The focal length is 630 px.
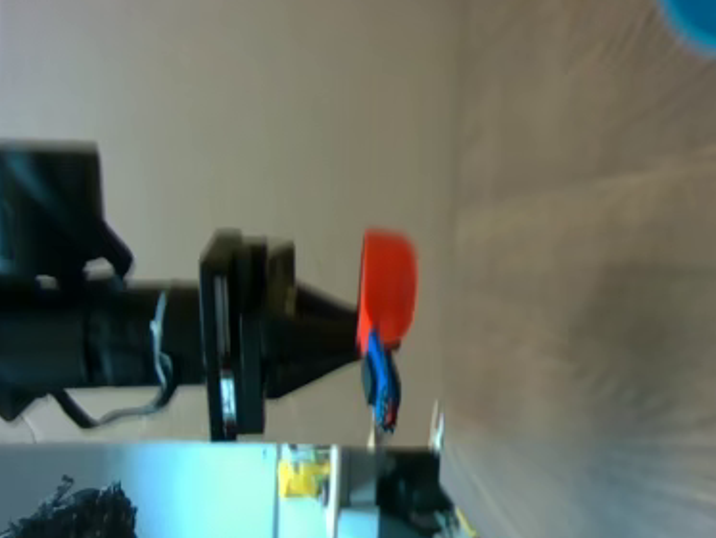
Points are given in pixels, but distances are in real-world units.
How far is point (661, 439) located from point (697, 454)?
0.039m

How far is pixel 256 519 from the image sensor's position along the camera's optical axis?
9.592ft

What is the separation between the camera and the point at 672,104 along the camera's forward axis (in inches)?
16.24

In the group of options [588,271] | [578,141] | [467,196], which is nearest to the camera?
[588,271]

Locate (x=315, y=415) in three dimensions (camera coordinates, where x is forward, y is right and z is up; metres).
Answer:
(0.993, -0.064, -0.232)

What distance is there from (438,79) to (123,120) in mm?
459

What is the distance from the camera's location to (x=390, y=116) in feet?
3.183

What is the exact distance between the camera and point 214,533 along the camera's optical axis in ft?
9.559

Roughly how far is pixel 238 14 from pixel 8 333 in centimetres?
72.1

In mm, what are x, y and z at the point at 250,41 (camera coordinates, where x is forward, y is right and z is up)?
(925, -148, 322)

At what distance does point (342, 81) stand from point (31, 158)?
2.321 ft

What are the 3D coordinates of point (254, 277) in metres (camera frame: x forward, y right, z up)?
(0.338, -0.053, -0.005)

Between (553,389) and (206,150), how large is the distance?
1.990 feet

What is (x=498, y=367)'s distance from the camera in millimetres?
720

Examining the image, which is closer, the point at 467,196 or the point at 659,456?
the point at 659,456

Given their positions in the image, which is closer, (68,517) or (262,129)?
(68,517)

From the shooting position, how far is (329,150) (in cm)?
96.0

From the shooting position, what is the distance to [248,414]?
0.323 meters

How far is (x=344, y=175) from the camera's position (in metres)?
0.968

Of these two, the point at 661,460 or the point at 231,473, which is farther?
the point at 231,473

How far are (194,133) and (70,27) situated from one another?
0.199 m

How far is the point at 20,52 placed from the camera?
0.882 metres

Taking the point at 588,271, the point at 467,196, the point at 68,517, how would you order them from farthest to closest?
the point at 467,196
the point at 588,271
the point at 68,517
